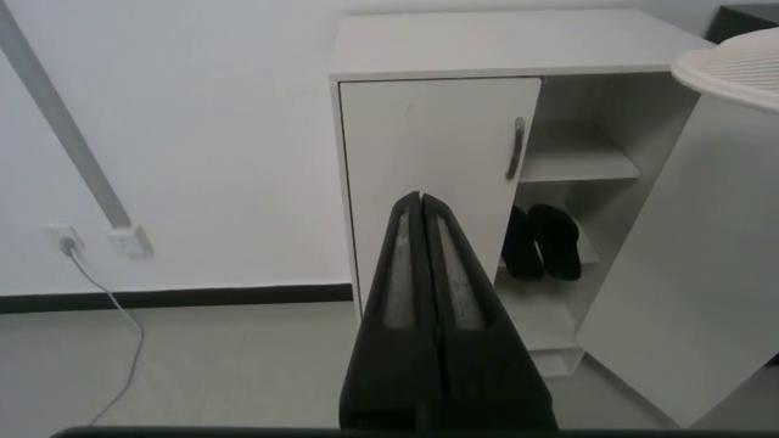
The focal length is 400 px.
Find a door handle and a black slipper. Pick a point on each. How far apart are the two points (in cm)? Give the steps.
Door handle: pixel (520, 119), depth ~ 58.2 cm
Black slipper: pixel (555, 230), depth ~ 95.3 cm
Gap in the image plane ~ 27.1 cm
Depth gap = 95.3 - 58.2 = 37.1 cm
Total distance = sqrt(gap in the image plane**2 + depth gap**2) = sqrt(27.1**2 + 37.1**2) = 45.9 cm
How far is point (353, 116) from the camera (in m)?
0.56
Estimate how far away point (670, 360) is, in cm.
82.8
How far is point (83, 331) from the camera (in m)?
1.26
